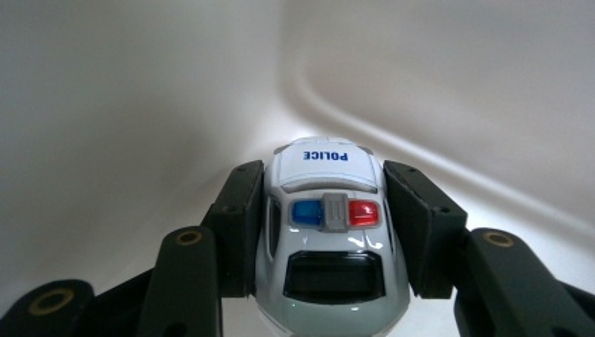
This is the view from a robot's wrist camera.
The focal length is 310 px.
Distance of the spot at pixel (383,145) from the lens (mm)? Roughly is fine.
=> 130
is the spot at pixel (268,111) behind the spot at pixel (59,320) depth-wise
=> yes
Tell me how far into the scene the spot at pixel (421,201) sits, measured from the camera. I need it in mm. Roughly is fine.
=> 73
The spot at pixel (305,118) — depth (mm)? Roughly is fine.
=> 131
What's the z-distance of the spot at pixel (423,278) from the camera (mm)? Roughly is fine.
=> 72
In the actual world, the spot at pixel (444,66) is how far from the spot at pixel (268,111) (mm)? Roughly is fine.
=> 74
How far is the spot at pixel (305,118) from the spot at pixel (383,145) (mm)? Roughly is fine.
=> 35
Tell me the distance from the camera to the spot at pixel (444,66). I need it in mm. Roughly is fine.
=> 122
